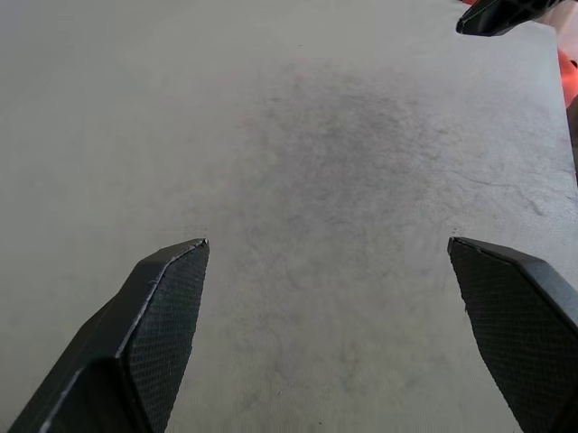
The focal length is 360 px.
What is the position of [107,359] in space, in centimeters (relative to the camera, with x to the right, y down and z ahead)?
(-2.8, 2.2, 5.5)

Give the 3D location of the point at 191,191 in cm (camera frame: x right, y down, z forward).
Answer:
(-5.5, -1.5, 20.2)

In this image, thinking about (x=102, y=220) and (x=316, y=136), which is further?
(x=316, y=136)

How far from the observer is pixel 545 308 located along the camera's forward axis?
63 millimetres

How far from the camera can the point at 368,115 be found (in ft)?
0.849

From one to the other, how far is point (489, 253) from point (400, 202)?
0.424ft

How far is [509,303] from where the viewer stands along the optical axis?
0.075 meters

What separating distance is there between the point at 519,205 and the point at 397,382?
144 millimetres

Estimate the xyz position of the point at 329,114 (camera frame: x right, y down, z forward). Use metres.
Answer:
(0.029, -0.075, 0.255)

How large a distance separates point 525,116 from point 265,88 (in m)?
0.208

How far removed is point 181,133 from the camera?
9.15 inches

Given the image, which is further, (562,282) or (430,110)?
(430,110)

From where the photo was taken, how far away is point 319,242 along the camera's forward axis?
0.188 metres

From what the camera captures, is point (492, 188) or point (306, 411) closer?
point (306, 411)

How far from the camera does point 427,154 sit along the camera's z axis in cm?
24.0

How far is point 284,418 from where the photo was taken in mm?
133

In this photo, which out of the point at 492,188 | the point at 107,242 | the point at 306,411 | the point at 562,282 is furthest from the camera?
the point at 492,188

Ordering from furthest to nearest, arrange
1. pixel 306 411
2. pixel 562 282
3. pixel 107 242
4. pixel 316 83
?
pixel 316 83
pixel 107 242
pixel 306 411
pixel 562 282

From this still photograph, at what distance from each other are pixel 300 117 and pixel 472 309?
0.189m

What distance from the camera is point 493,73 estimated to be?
12.61 inches

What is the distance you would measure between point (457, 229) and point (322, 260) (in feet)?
0.267

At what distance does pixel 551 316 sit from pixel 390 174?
0.554 ft

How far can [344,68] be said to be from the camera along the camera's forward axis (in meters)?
0.296
